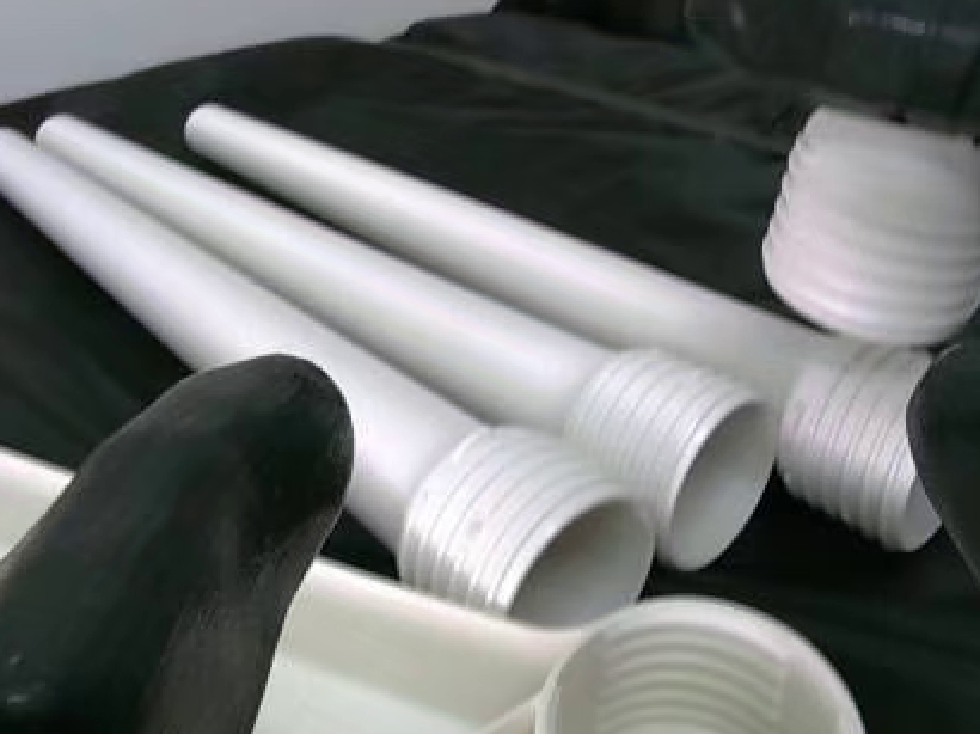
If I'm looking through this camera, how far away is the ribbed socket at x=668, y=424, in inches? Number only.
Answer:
9.0
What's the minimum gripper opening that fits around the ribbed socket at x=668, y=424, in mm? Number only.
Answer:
51
